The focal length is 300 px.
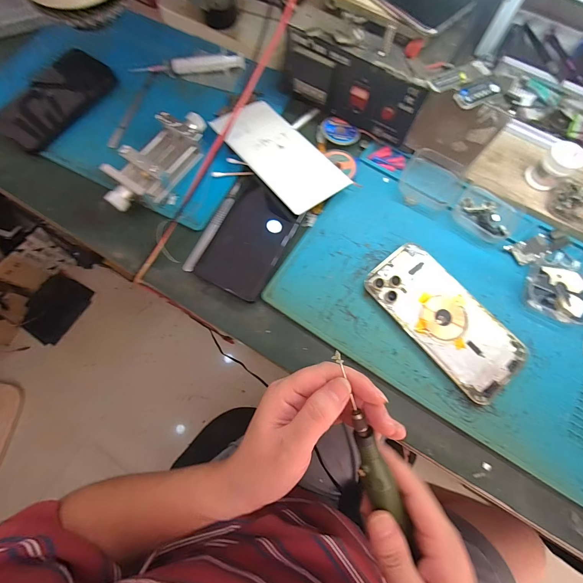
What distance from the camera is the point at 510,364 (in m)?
0.286

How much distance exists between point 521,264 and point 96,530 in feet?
1.563

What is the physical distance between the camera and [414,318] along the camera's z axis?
0.979 ft

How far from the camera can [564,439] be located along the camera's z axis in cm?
27.4

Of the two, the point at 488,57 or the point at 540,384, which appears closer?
the point at 540,384

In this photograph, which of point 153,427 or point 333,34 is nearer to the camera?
point 333,34

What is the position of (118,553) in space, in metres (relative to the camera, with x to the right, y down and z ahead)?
(-0.145, 0.219, 0.249)

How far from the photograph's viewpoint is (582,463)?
26.9 centimetres

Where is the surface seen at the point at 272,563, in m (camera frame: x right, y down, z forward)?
(-0.018, 0.252, 0.276)

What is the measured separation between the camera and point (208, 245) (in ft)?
1.046

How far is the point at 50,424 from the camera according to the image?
95.7 cm

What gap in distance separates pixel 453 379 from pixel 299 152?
290 mm

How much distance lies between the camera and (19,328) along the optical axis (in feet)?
3.260

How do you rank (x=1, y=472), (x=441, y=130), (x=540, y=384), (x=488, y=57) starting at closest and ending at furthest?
(x=540, y=384)
(x=441, y=130)
(x=488, y=57)
(x=1, y=472)

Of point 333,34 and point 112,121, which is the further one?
point 112,121

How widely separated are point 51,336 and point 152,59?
1.014 m

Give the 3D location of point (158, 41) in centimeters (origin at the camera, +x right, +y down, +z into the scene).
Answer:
(-17.9, -33.4, 39.8)

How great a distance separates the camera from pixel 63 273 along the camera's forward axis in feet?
3.540

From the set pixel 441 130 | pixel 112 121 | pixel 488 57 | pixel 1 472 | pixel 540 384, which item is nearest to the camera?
pixel 540 384

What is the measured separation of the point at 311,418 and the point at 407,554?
126 mm

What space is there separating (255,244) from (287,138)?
0.457ft

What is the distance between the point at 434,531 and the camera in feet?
0.701

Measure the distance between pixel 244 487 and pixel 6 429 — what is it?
3.815 feet
